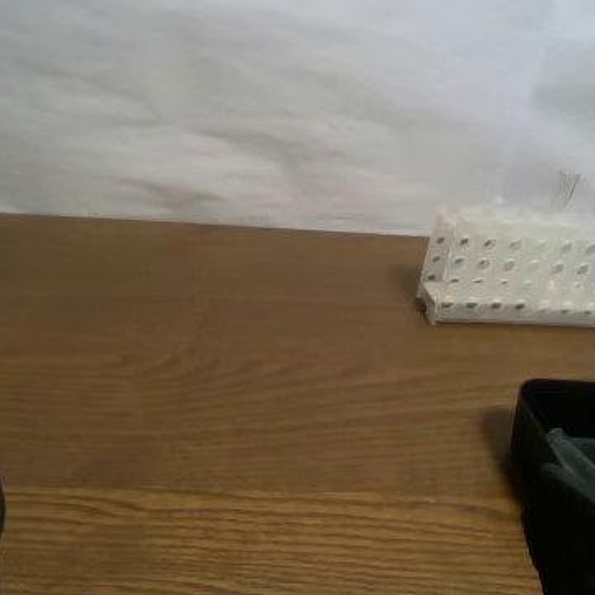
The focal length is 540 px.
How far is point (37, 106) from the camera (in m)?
0.566
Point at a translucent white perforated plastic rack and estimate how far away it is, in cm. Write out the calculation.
Pixel: (526, 266)
Edge pixels: (535, 323), (539, 212)
Size in pixels = sqrt((539 - 535)^2 + (323 - 212)^2) = 111 px
True size: about 9.9 cm
Depth = focal length * true size / size in pixels = 540 * 9.9 / 111 = 48.2 cm
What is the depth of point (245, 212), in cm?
63.0
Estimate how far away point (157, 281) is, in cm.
50.9
